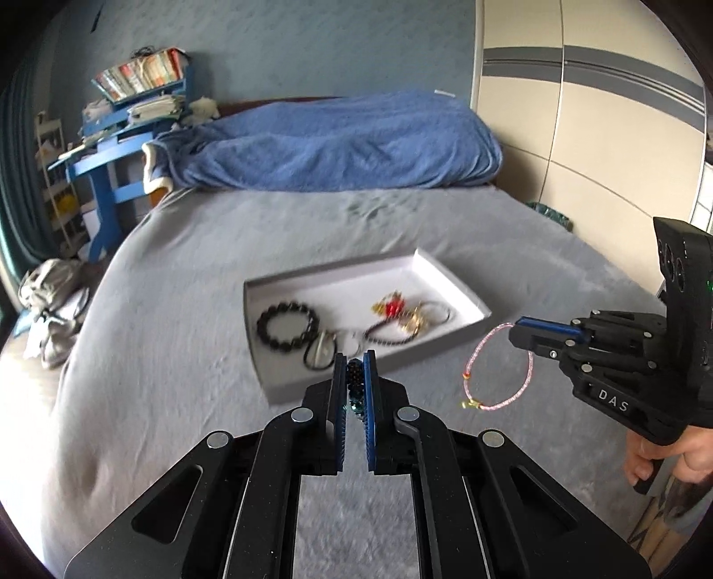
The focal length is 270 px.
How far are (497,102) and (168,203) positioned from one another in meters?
2.01

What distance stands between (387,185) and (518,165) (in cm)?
111.7

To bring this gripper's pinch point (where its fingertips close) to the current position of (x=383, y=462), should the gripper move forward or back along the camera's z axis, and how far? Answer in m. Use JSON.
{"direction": "back", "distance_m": 0.067}

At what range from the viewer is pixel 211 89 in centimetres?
112.3

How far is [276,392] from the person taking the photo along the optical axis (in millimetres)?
244

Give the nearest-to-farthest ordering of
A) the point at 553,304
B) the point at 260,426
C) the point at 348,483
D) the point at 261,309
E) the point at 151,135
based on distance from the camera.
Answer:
1. the point at 348,483
2. the point at 260,426
3. the point at 261,309
4. the point at 553,304
5. the point at 151,135

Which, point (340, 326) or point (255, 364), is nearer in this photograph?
point (255, 364)

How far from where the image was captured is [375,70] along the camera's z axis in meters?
1.32

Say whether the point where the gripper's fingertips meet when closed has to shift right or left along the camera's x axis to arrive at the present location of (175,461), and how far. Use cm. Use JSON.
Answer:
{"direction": "left", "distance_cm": 17.9}

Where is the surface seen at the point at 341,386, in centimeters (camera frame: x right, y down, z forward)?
(-0.6, 3.3, 9.3)

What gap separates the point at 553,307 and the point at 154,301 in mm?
687

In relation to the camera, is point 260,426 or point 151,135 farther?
point 151,135

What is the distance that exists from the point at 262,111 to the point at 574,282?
1.29 m

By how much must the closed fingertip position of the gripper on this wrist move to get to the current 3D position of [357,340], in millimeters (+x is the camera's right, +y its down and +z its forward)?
(1, 23, 208)

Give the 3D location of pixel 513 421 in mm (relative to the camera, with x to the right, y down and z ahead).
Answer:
(172, 139, 243)

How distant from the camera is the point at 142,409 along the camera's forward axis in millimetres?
221

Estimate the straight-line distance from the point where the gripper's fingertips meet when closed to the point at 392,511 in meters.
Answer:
0.16

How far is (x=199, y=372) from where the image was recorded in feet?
0.92

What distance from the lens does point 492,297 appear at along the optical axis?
420mm

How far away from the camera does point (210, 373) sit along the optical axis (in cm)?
28.1

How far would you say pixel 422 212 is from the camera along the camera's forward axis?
2.333 ft

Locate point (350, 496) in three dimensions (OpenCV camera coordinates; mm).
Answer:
(-5, 173, 189)

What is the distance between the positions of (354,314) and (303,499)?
24.6 cm

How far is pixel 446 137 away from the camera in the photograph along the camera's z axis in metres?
0.89

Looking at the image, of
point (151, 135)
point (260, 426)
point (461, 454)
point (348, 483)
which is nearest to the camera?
point (461, 454)

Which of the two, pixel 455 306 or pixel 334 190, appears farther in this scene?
pixel 334 190

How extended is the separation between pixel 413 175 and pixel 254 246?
665mm
